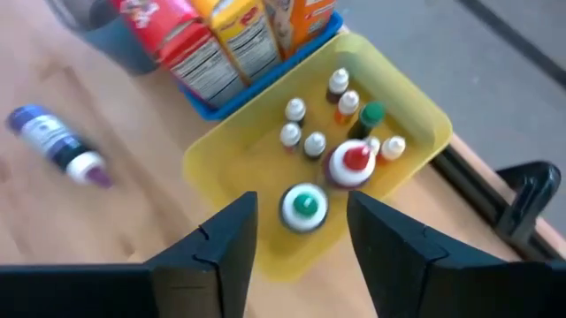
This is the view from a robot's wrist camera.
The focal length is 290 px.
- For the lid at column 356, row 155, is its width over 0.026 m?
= no
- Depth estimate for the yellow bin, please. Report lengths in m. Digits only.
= 0.287
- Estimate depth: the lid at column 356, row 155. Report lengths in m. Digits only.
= 0.174
